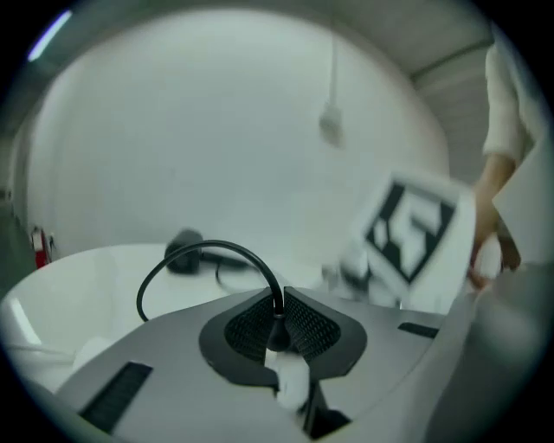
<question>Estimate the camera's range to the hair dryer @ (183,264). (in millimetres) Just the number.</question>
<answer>210</answer>
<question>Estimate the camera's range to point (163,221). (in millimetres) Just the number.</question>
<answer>377</answer>
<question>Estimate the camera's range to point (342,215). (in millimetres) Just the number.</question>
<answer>519</answer>
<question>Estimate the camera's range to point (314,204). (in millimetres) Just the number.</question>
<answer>484</answer>
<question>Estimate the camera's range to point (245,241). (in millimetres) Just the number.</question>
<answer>444</answer>
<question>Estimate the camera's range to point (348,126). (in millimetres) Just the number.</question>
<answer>468</answer>
